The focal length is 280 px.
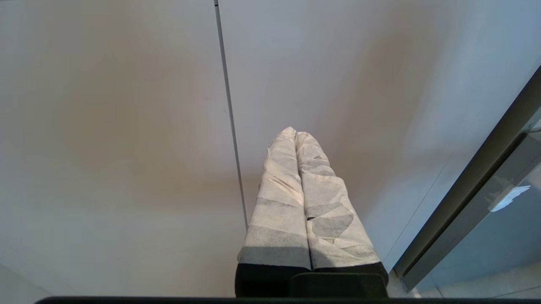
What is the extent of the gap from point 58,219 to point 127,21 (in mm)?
405

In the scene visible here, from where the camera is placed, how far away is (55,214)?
19.08 inches

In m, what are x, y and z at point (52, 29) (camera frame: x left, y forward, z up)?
(0.231, 0.289, 0.132)

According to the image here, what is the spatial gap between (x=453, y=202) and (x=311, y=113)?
0.600 m

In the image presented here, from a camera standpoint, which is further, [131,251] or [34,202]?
[131,251]

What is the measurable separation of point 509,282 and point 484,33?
1.220m

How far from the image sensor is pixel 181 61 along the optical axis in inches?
13.51

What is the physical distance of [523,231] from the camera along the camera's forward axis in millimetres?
819

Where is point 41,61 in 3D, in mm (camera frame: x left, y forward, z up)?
(259, 308, 105)

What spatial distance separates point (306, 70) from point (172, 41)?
0.180 meters

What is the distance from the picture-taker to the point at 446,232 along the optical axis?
2.721 ft

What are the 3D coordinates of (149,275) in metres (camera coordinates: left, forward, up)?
(0.327, 0.736, -0.327)

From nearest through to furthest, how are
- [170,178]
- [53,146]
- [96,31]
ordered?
[96,31] < [53,146] < [170,178]

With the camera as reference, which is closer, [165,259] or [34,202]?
[34,202]

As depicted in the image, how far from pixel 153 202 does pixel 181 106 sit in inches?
9.10

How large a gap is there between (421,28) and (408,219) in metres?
0.613

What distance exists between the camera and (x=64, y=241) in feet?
1.801

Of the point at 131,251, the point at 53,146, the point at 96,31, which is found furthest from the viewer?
the point at 131,251

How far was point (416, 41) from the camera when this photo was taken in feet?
1.281

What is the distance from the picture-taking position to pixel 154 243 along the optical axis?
0.629m

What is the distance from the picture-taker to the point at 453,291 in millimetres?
1110

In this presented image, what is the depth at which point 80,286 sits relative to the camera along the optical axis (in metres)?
0.706

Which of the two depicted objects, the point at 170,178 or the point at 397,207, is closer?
the point at 170,178
